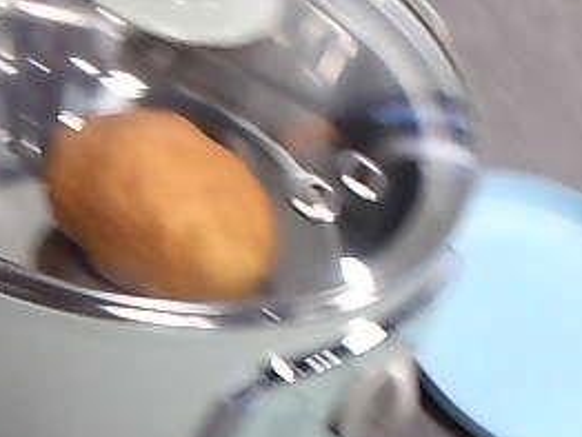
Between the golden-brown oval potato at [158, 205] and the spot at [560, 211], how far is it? 293mm
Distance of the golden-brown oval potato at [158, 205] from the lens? 355mm
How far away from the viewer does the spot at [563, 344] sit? 507mm
